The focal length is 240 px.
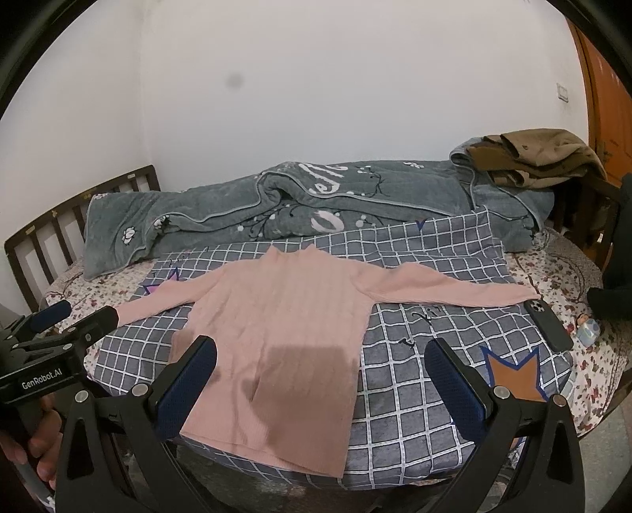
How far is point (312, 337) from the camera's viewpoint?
0.378 metres

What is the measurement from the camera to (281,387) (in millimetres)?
301

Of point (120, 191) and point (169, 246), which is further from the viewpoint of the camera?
point (120, 191)

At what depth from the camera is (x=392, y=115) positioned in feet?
2.783

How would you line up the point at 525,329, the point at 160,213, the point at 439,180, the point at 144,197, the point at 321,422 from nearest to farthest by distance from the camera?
the point at 321,422, the point at 525,329, the point at 439,180, the point at 160,213, the point at 144,197

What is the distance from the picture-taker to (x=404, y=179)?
2.372 ft

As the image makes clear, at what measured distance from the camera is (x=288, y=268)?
578 mm

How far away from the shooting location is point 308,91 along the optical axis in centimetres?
86.5

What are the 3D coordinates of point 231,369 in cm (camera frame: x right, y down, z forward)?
(-13.2, 17.3, 33.2)

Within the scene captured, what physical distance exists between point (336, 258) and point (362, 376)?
0.336 m

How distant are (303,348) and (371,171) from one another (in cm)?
66.8

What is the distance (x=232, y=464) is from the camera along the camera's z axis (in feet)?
0.851

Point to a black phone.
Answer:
[547,323]

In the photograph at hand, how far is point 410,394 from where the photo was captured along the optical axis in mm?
270

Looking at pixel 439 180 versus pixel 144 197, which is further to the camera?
pixel 144 197

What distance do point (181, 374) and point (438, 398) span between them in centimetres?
31.6

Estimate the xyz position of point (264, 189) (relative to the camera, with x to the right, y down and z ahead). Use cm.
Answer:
(-15.8, -20.6, 72.2)

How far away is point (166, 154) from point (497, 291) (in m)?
1.527
